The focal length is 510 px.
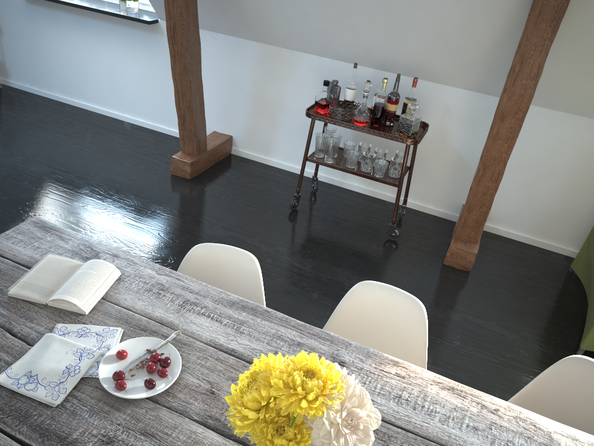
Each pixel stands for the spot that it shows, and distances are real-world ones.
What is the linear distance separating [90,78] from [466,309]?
148 inches

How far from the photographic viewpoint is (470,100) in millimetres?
3409

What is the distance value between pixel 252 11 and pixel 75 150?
70.1 inches

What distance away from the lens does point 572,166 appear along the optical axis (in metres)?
3.33

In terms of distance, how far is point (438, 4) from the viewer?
9.26 feet

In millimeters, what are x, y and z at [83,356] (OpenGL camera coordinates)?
(-554, -346, -1333)

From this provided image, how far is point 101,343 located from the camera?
1.39 m

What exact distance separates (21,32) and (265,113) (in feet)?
8.33

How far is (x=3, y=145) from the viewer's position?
400 cm

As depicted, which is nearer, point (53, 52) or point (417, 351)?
point (417, 351)

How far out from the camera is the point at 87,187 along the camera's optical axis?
3.62m

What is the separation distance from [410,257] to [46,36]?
3772mm

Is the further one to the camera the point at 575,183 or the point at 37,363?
the point at 575,183

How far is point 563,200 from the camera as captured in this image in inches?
136

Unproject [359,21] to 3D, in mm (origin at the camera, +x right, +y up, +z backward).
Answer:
(387, 1248, -3194)

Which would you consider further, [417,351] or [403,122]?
[403,122]

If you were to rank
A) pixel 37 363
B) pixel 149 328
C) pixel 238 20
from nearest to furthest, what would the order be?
pixel 37 363 → pixel 149 328 → pixel 238 20

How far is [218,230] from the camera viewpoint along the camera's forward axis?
11.0 ft

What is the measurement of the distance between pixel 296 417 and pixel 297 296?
1.98 m

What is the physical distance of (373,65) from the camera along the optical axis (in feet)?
11.6

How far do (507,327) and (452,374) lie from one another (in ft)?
1.87

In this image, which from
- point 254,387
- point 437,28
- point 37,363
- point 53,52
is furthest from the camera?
point 53,52

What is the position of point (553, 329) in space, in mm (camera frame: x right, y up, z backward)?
(1447, -600, -2899)
